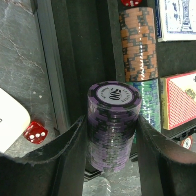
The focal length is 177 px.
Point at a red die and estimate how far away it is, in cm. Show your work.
Pixel: (36, 132)
Edges: (28, 127), (44, 139)
Size in pixels = sqrt((44 - 28)**2 + (139 - 127)**2) = 20 px
Real size ~ 2.0 cm
Distance from the camera = focal length * real size / size in pixels = 177 * 2.0 / 20 = 17.7 cm
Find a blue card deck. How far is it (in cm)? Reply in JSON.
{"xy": [180, 18], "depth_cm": 21.0}
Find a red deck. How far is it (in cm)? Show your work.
Pixel: (184, 98)
Edges: (184, 73), (187, 122)
Size in pixels = sqrt((187 - 184)**2 + (122 - 73)**2) = 49 px
Real size ~ 6.6 cm
Distance from the camera = focal length * real size / size in pixels = 177 * 6.6 / 49 = 23.8 cm
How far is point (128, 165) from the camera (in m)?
0.279
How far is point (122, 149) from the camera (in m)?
0.140
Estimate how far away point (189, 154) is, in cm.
7.3
